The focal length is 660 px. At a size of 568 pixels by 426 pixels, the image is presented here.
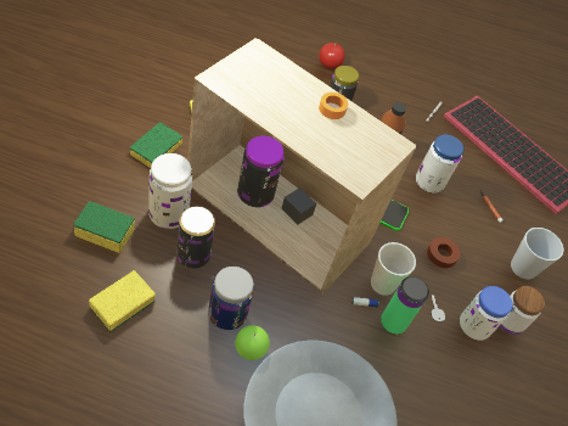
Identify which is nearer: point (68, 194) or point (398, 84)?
point (68, 194)

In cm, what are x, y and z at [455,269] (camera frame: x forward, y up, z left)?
(140.3, -11.8, -35.9)

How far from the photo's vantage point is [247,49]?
1.241 m

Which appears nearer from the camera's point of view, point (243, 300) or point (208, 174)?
point (243, 300)

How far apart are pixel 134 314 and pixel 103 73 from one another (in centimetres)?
64.8

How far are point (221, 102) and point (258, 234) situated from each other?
27.7cm

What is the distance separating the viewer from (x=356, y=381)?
47.61 inches

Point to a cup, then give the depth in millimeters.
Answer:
(541, 246), 1411 millimeters

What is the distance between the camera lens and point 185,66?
1.632m

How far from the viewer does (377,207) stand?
4.003 feet

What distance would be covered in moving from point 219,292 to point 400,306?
1.081ft

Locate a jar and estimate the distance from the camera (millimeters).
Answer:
[230, 297], 1145 millimeters

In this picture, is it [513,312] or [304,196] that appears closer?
[513,312]

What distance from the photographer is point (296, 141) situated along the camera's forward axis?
3.679 ft

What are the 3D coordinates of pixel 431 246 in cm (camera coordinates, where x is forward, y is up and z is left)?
(140.4, -7.0, -30.9)

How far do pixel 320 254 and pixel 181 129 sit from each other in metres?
0.438

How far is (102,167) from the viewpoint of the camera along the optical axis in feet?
4.617

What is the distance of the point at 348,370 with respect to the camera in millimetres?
1218

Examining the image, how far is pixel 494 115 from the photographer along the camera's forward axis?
66.39 inches
